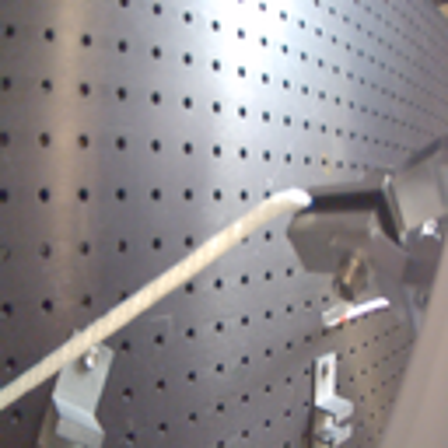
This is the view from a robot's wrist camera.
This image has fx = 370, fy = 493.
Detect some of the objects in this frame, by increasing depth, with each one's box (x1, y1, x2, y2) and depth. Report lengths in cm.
- metal bracket: [38, 343, 116, 448], 17.9 cm
- metal bracket: [312, 354, 354, 448], 32.1 cm

